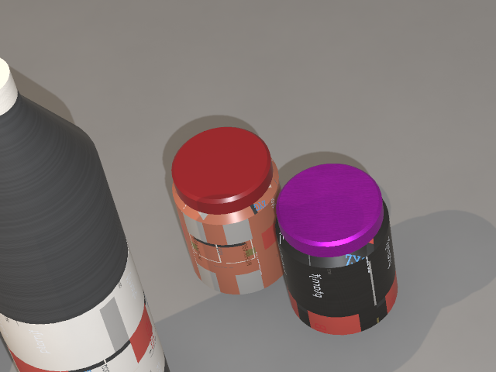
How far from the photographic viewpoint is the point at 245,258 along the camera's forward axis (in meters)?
1.056

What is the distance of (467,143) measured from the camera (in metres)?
1.148

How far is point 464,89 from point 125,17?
0.923 ft

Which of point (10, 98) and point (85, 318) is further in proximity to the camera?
point (85, 318)

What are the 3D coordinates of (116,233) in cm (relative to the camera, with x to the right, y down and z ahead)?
(-7.3, 2.7, 90.4)

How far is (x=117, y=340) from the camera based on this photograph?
3.087ft

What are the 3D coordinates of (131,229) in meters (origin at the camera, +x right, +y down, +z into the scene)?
(-0.082, 0.031, 1.143)

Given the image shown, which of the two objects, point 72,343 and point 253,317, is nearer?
point 72,343

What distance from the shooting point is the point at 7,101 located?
81.6 centimetres

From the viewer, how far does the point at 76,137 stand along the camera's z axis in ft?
2.839

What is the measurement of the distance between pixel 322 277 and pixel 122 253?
148 mm

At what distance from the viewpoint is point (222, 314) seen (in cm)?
108.4

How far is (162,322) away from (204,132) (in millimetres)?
134

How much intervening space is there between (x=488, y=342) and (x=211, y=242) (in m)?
0.189

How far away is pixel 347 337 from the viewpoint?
1058 millimetres

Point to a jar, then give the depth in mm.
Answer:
(229, 208), 1020 mm

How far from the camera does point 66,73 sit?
1.252 meters

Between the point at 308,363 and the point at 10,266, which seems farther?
the point at 308,363
